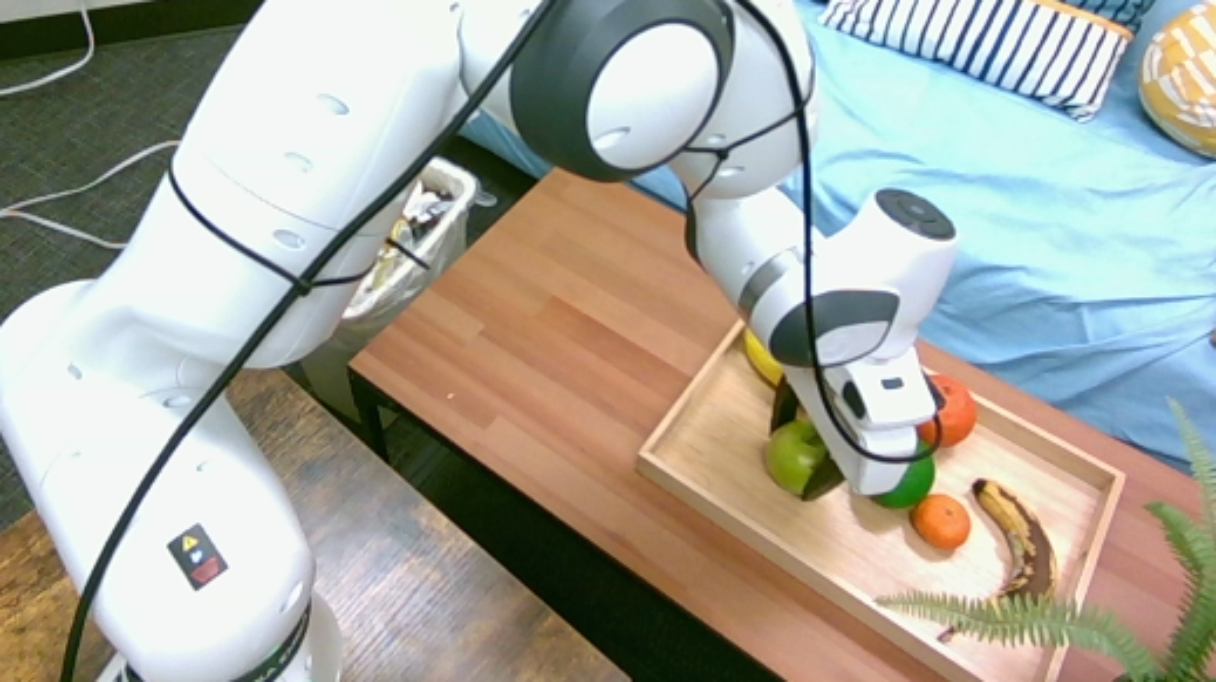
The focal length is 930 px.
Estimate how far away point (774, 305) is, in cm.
71.9
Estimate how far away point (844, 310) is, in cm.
69.7
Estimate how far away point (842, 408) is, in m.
0.838
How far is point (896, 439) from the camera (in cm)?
77.9
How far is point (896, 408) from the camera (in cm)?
76.7
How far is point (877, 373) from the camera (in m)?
0.784
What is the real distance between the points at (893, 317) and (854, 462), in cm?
17.2
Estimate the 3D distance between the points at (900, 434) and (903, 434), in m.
0.002
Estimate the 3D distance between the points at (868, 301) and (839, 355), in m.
0.050
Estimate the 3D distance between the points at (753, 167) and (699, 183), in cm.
4.1
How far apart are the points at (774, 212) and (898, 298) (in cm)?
11.6
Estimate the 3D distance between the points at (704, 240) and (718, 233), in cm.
1.5
